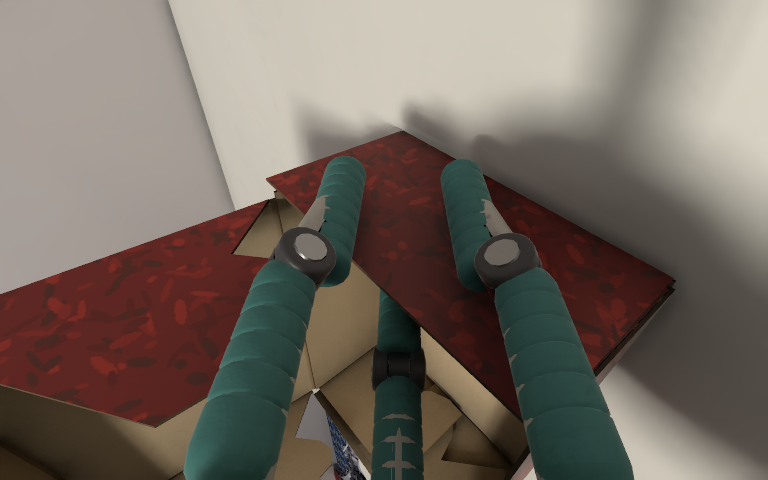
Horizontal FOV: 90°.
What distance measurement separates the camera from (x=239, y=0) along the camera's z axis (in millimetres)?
259

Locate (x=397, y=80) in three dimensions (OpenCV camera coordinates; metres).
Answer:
(0.006, -0.071, 0.171)

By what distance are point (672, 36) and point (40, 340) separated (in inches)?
7.01

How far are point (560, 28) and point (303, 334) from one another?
0.109 metres

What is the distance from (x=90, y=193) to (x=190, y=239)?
0.392m

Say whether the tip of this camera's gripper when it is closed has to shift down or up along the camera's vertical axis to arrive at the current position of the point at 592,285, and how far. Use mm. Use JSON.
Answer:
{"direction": "down", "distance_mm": 19}

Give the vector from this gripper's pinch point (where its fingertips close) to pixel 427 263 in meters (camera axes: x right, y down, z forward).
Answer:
(0.007, 0.013, -0.015)

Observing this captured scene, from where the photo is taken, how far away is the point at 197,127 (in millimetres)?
462

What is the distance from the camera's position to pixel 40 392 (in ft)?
0.306

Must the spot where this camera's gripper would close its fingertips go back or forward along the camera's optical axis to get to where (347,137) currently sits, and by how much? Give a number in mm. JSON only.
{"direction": "forward", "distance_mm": 95}

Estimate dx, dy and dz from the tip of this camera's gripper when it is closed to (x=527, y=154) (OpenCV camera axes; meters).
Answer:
(0.045, -0.024, 0.006)

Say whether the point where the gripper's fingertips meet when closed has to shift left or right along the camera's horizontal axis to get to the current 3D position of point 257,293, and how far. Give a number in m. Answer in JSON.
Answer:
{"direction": "left", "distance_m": 0.032}

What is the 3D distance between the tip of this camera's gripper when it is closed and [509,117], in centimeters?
5.3

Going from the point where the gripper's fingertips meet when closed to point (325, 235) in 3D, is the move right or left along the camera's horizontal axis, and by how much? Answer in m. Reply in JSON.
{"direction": "left", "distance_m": 0.021}

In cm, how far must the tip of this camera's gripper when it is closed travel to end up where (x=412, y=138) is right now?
6.1

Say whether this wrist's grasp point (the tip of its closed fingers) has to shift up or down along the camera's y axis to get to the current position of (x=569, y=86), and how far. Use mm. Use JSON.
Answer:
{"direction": "up", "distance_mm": 39}

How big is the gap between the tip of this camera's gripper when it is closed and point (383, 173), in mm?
30

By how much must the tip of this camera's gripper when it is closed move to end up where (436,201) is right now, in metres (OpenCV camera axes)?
(0.013, -0.008, 0.009)

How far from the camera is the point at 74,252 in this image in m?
0.443

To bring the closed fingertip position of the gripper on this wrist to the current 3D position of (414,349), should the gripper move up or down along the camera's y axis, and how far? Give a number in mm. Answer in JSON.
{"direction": "down", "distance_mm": 40}
